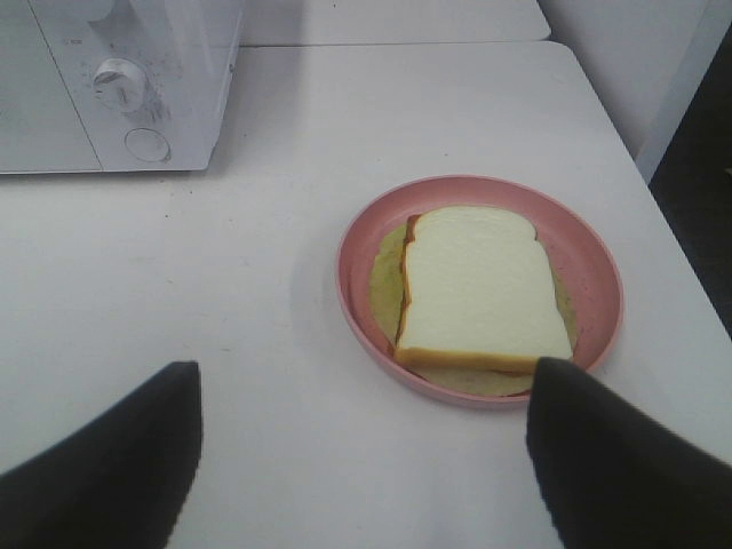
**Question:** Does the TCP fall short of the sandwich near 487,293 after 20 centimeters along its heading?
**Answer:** yes

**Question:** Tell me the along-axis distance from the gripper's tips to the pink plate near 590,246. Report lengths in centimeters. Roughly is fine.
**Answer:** Roughly 31 centimeters.

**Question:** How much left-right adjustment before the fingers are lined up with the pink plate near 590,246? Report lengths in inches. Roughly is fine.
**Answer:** Should be 7 inches right.

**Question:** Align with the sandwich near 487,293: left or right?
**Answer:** Pretty sure it's right.

